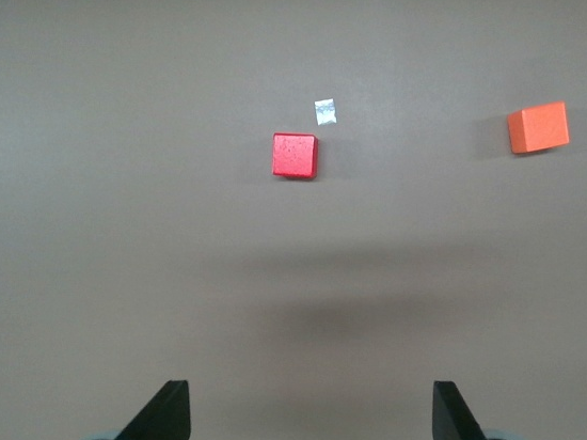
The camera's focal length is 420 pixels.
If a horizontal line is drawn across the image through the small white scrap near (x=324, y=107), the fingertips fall below it.
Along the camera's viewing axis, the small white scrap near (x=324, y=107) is 20.6 in out.
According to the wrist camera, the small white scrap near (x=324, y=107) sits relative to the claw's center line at 7.5 in up.
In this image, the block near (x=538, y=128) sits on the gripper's right.
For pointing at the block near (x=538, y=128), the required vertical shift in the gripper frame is up.
